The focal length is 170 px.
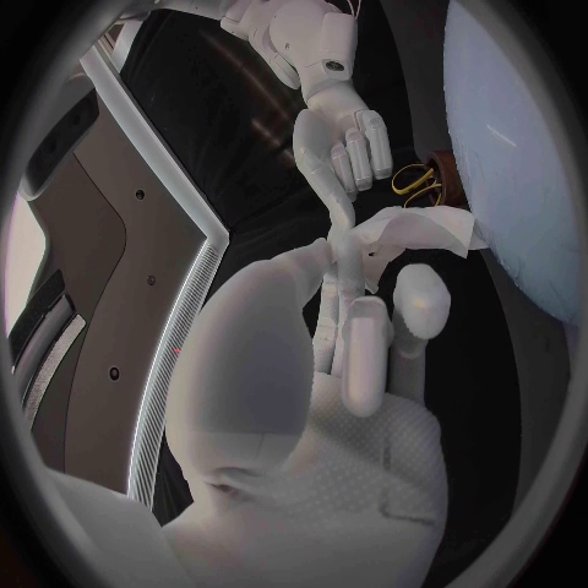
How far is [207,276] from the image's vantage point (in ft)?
4.339

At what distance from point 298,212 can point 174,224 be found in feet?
3.238

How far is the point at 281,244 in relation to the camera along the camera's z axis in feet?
3.272

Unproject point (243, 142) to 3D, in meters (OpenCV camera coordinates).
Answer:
(-0.366, -0.841, 0.942)

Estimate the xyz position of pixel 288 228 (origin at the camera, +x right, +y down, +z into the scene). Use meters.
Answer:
(-0.049, -0.337, 1.036)

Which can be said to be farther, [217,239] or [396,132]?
[217,239]

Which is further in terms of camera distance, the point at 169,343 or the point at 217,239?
the point at 217,239

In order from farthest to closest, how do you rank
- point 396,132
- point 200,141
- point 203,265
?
point 203,265
point 200,141
point 396,132

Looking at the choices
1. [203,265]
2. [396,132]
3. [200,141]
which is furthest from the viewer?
[203,265]

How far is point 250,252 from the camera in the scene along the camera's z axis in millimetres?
1177

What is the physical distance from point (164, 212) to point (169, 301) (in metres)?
0.565

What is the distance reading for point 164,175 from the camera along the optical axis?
3.223 feet

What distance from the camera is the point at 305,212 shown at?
100.9cm

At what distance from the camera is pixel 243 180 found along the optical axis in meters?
1.163

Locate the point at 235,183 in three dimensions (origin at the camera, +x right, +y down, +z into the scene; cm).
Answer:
(-48.7, -72.0, 118.7)

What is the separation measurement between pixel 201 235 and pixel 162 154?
27.37 inches

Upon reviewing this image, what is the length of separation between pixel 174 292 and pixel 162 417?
76.2 cm

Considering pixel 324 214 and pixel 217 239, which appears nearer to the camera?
pixel 324 214

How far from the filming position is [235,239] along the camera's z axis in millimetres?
1475

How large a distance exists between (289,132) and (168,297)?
124.3 centimetres

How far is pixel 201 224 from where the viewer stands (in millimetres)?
1298

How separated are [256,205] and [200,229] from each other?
533mm

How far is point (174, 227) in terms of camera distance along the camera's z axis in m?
1.088
